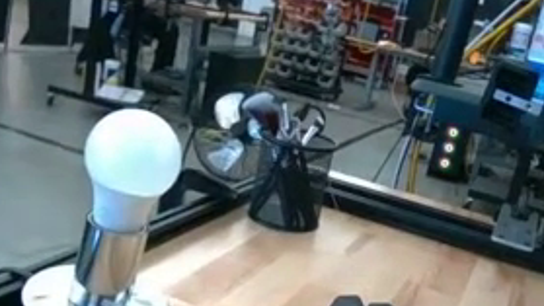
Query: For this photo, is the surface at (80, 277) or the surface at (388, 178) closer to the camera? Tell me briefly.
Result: The surface at (80, 277) is the nearer one.
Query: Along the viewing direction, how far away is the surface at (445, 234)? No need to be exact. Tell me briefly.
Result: The surface at (445, 234) sits about 545 millimeters away.
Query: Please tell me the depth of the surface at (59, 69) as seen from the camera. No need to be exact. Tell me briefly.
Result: Close to 3696 millimeters.
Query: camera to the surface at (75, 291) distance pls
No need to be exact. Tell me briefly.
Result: Estimated at 377 millimeters.
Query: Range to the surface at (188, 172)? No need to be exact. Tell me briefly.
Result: Close to 578 millimeters.
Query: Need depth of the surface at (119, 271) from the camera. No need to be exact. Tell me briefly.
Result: The surface at (119, 271) sits about 383 millimeters away.
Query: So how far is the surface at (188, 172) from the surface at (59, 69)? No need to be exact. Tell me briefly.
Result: Approximately 3346 millimeters.
